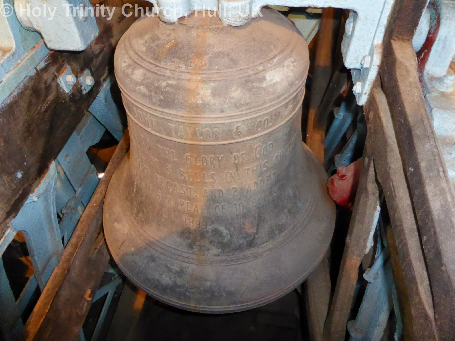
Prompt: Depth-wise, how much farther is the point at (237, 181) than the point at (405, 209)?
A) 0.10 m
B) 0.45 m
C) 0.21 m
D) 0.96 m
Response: C

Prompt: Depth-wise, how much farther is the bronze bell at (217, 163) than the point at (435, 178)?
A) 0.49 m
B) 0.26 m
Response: B

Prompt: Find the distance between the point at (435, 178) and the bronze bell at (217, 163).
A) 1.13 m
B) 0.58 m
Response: B

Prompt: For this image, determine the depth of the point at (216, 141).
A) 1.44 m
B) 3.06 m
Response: A

